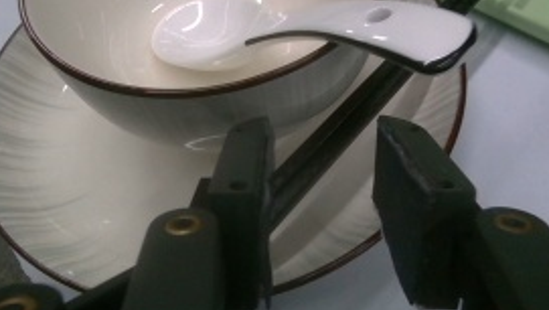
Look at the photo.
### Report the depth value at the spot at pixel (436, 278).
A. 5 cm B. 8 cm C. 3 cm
B

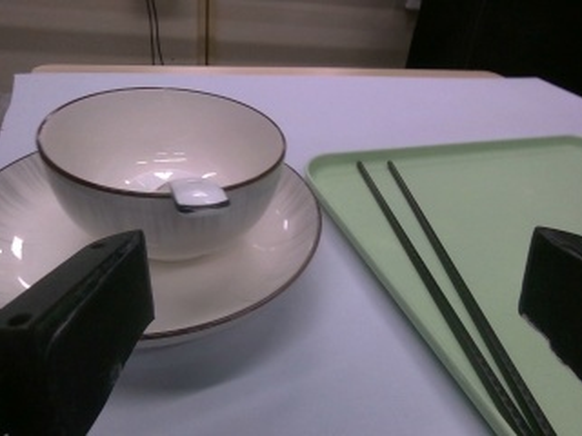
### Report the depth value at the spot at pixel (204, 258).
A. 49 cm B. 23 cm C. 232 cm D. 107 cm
B

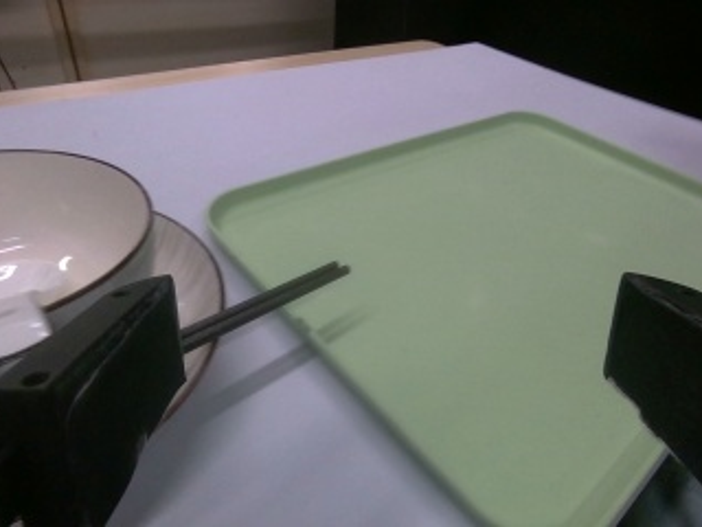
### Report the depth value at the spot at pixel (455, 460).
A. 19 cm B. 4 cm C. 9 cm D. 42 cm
A

